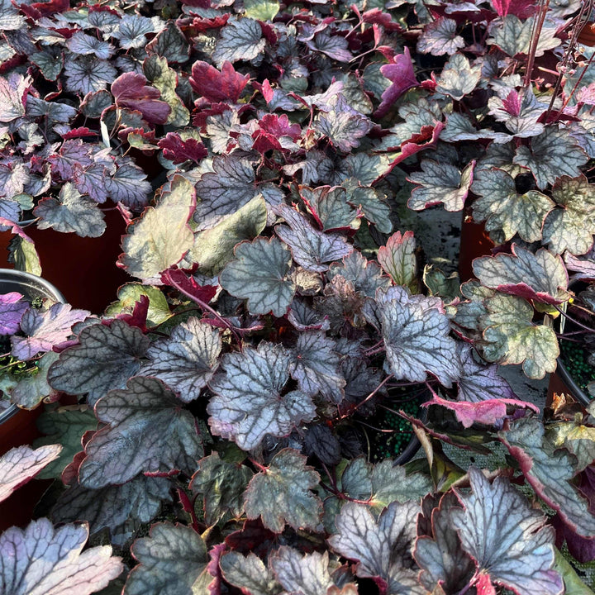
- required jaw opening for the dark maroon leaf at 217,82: 5.9 centimeters
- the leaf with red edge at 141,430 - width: 6.9 centimeters
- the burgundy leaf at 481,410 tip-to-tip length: 8.5 centimeters
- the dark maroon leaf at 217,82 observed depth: 96.8 centimeters
